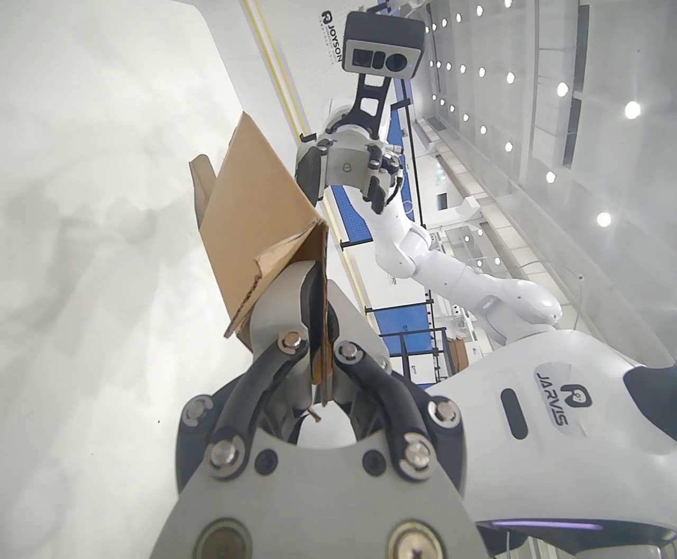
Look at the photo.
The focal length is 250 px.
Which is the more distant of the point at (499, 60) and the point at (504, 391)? The point at (499, 60)
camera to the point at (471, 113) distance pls About 548.4 centimetres
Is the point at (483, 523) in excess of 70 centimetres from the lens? No
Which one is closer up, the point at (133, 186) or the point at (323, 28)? The point at (133, 186)
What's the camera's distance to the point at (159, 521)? About 24.2 centimetres
